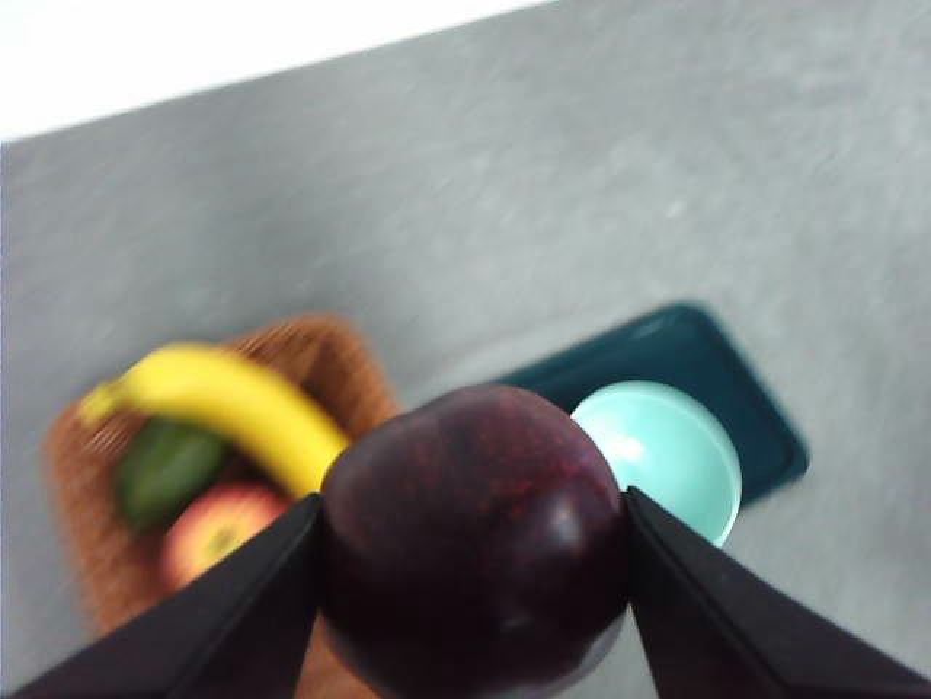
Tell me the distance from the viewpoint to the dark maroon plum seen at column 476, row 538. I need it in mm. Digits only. 94
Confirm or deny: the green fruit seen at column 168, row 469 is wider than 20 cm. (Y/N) N
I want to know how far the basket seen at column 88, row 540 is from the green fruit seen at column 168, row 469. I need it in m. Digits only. 0.055
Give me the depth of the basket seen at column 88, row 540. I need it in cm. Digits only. 37.3
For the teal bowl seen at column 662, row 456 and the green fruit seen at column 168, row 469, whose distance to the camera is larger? teal bowl
